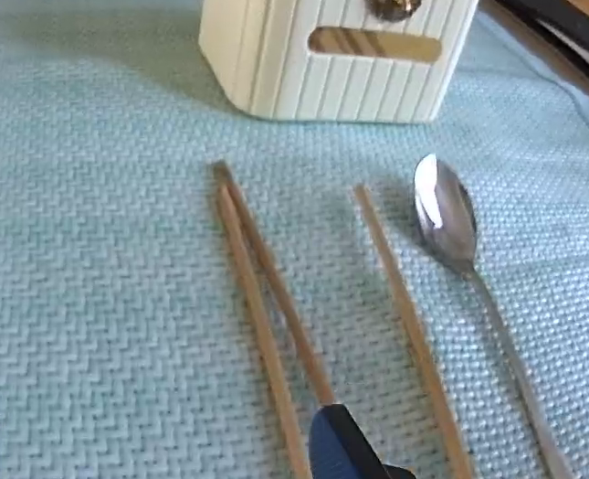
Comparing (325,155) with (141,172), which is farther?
(325,155)

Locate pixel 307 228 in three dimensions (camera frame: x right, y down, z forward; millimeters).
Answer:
(6, -5, 279)

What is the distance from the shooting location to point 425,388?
8.84 inches

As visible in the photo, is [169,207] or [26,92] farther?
[26,92]

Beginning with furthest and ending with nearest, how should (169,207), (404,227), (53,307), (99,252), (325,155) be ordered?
(325,155) > (404,227) > (169,207) > (99,252) > (53,307)

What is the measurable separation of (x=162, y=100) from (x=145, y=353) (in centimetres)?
18.5

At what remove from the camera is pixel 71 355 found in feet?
0.645

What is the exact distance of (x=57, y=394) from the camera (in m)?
0.183

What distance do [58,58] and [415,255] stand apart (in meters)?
0.266

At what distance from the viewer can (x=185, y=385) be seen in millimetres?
201

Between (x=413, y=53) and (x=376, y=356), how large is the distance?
20.0 cm

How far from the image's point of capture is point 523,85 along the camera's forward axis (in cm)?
48.4

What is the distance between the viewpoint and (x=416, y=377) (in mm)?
227

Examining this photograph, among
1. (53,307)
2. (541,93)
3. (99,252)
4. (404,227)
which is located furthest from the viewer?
(541,93)

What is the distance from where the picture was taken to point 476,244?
296mm

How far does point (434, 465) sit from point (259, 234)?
128mm

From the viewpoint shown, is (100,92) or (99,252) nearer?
(99,252)

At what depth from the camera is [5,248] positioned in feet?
0.737

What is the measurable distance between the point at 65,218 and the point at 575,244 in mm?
309

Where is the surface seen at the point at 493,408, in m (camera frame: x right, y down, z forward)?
(0.090, 0.070, 0.229)

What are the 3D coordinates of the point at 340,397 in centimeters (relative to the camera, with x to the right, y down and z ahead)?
(2.0, 6.1, 21.6)

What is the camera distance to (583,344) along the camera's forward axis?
0.897 feet

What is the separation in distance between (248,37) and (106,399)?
0.722 ft
